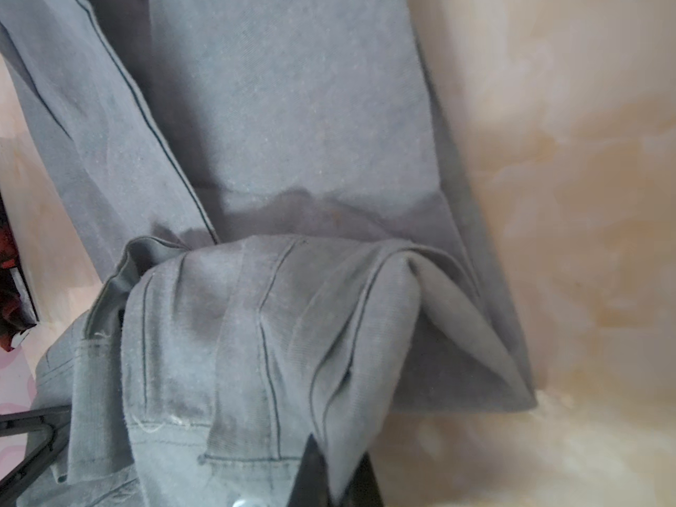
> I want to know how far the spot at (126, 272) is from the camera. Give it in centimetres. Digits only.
15.7
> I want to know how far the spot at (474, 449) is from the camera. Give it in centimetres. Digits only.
12.2
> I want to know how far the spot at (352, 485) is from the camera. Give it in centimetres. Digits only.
7.3
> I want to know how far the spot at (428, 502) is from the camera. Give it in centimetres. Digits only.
13.9
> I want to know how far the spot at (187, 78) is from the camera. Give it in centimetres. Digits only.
13.1
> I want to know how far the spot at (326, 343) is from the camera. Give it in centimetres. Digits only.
8.7
